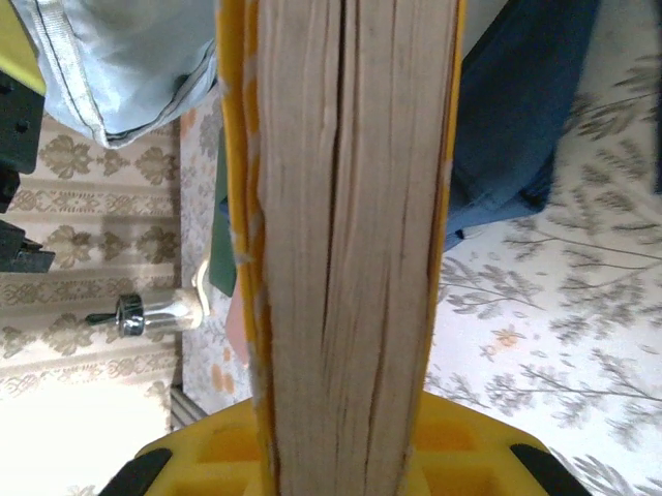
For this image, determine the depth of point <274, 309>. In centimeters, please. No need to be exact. Approximately 5 centimeters.
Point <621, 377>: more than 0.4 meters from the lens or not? No.
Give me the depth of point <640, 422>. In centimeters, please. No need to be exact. Approximately 19 centimeters.
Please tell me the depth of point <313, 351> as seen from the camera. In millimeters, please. Approximately 52 millimeters.
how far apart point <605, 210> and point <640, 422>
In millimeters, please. Approximately 102 millimeters.
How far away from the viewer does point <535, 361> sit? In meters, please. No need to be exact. Approximately 0.23 meters.
